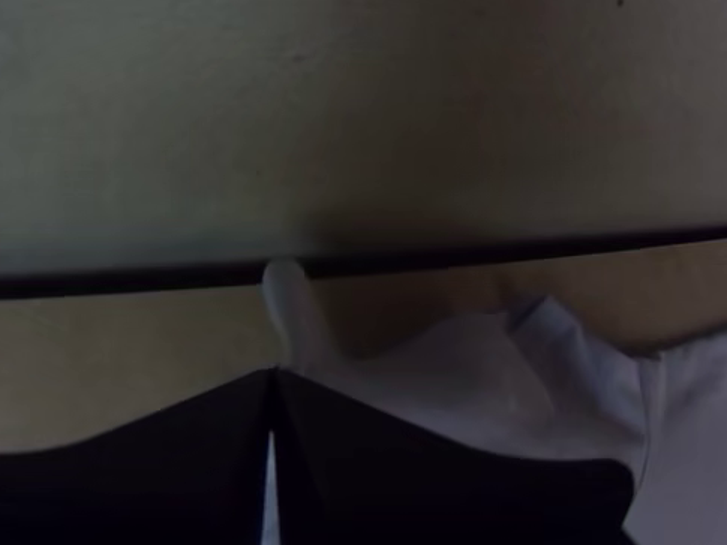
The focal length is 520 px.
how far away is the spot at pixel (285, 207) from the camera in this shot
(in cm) 20.6 cm.
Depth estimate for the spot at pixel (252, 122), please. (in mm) 159 mm.
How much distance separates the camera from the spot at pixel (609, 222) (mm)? 294 mm.
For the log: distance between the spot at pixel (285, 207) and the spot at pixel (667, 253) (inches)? 10.9 in.
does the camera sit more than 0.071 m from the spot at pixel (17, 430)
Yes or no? Yes.
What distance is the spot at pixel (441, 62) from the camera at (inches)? 6.1 in.
